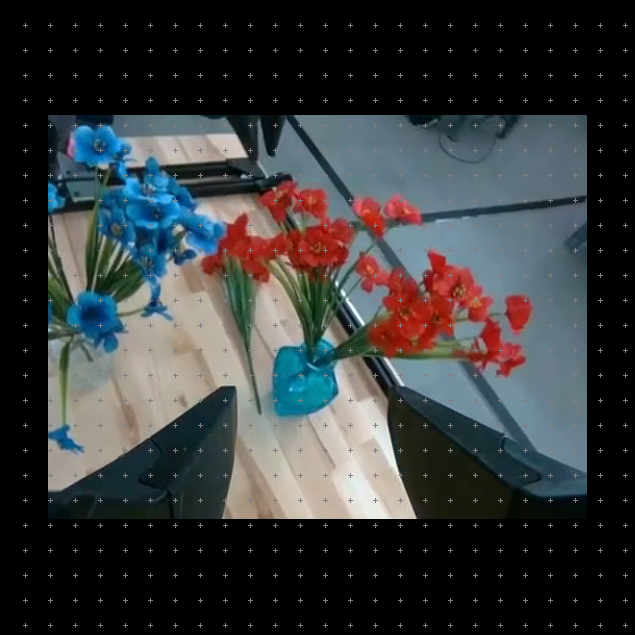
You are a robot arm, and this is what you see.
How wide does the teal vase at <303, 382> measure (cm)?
7.8 cm
